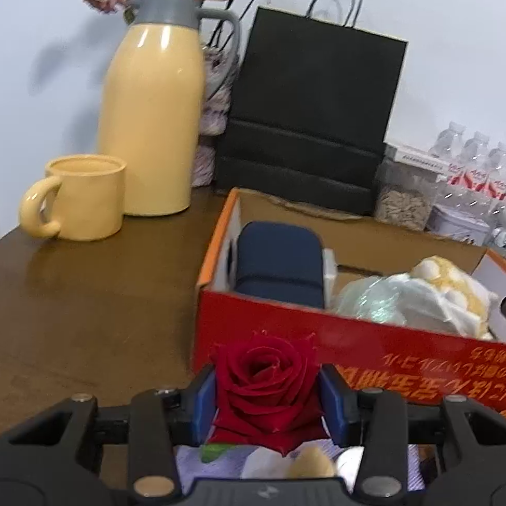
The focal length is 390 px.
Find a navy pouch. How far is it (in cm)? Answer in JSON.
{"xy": [282, 266], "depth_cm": 29.0}
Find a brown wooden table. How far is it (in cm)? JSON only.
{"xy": [9, 323], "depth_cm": 24.6}
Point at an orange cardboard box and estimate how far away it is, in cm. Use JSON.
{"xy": [383, 341], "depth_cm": 22.3}
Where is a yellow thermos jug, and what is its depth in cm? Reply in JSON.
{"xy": [154, 115], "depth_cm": 41.8}
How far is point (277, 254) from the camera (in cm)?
29.9
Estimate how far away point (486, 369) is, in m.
0.238
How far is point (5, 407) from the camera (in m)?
0.184
